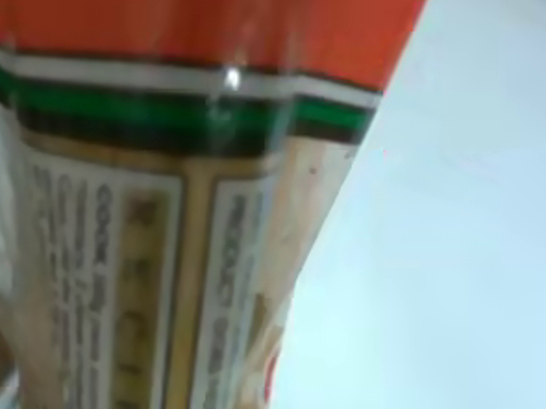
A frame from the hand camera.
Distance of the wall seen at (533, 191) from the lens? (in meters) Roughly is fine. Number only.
0.30
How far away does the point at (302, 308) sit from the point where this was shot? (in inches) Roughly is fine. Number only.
15
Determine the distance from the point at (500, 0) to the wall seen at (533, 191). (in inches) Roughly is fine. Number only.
3
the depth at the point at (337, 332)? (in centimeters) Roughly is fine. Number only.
37
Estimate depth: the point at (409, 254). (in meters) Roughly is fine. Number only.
0.33
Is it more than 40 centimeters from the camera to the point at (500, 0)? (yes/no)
No
